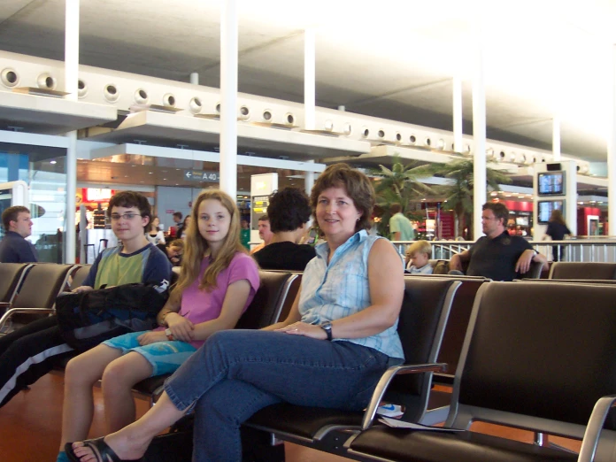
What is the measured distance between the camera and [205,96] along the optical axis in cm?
1635

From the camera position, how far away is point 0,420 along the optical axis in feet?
13.6

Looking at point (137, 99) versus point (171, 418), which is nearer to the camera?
point (171, 418)

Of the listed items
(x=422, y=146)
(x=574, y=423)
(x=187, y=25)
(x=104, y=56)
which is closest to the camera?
(x=574, y=423)

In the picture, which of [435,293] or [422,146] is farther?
[422,146]

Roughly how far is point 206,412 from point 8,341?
181cm

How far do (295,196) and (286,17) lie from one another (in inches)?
417

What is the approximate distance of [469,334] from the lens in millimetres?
2347

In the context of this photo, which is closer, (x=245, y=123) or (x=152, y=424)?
(x=152, y=424)

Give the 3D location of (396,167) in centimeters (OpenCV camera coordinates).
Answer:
(234, -168, 1819)

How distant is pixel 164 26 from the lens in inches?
573

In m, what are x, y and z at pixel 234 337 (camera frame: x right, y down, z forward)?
(-0.24, 0.35, 2.24)

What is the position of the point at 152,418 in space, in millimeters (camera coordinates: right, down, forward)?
(-513, 618, 2255)

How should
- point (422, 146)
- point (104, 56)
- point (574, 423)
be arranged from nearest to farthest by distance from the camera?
point (574, 423) < point (104, 56) < point (422, 146)

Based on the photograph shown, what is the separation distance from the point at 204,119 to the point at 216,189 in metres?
11.9

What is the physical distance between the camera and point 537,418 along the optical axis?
82.5 inches

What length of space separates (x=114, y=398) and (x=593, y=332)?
1807 millimetres

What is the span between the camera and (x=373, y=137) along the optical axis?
19.8 metres

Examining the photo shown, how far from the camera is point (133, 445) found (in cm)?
227

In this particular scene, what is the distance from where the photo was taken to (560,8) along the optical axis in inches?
528

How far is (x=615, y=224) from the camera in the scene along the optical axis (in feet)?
61.4

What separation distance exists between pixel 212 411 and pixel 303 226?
2116 millimetres

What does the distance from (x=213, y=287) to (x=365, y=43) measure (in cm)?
1372
